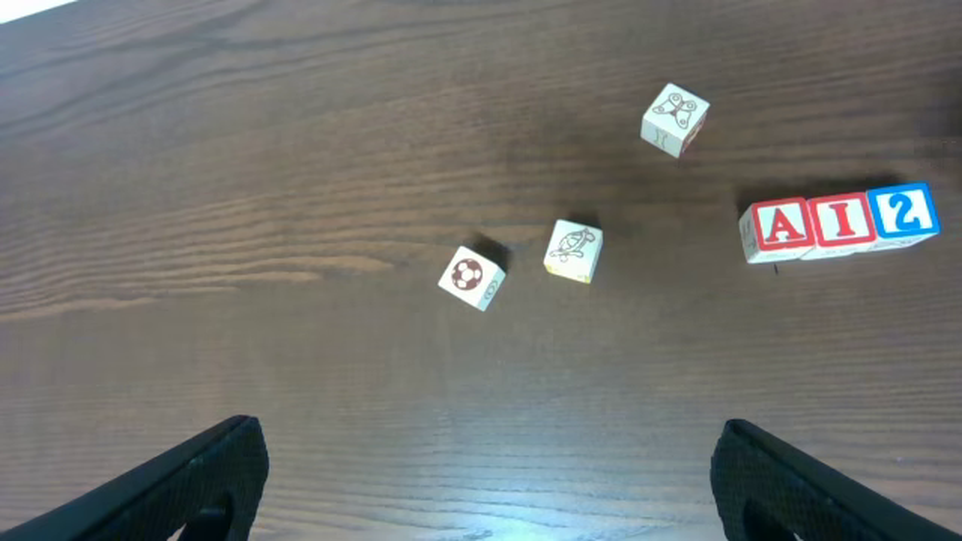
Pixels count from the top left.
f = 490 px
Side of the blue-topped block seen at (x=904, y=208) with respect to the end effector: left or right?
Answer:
From what I can see, right.
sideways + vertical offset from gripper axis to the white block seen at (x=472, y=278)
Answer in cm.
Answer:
Shift 0.8 cm to the left and 7.1 cm down.
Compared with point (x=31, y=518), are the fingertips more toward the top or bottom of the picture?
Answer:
The fingertips are closer to the top edge than point (x=31, y=518).
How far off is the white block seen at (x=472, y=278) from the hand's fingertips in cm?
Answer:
Close to 22.3 cm.
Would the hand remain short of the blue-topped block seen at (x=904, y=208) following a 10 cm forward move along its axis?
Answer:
yes
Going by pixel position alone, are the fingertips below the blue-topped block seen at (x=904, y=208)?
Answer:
Yes.
